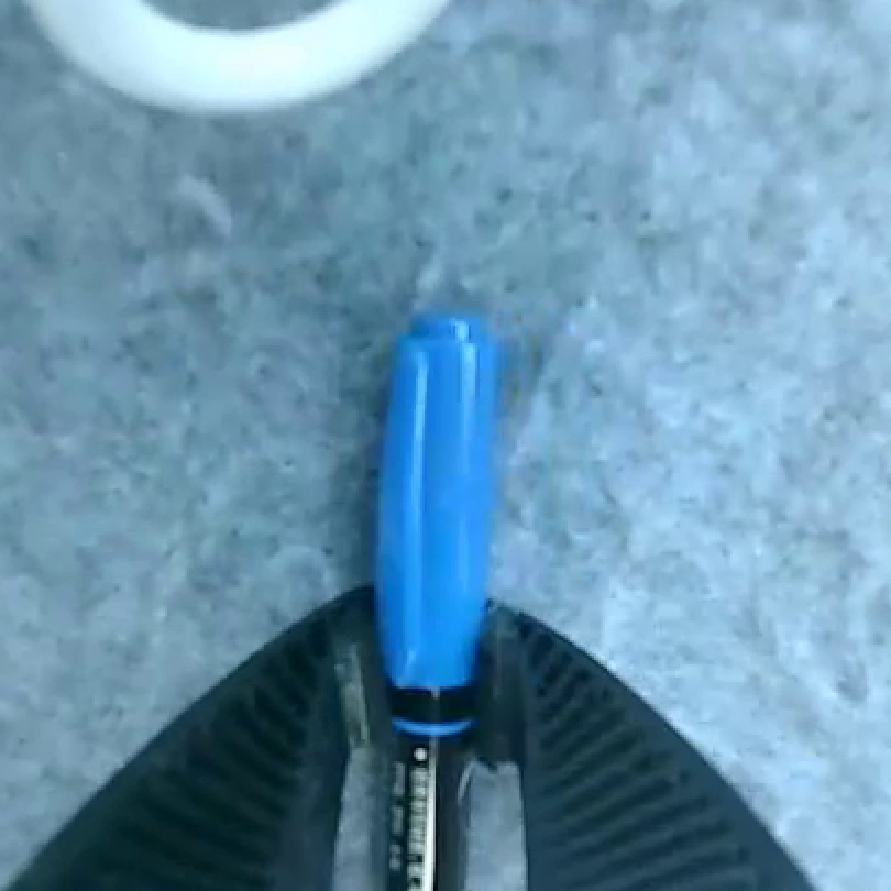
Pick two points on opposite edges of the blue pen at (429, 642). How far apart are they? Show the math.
Real size: about 1.1 cm
Edges: (380, 640), (477, 644)
Apparent size = sqrt((477 - 380)^2 + (644 - 640)^2) = 97 px
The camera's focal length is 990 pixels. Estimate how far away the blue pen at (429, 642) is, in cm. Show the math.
Distance from the camera = focal length * real size / apparent size = 990 * 1.1 / 97 = 11.2 cm
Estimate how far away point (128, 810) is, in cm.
8.8
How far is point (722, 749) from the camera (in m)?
0.12
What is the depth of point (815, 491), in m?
0.12
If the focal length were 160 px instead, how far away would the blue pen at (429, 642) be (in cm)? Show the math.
Distance from the camera = focal length * real size / apparent size = 160 * 1.1 / 97 = 1.8 cm
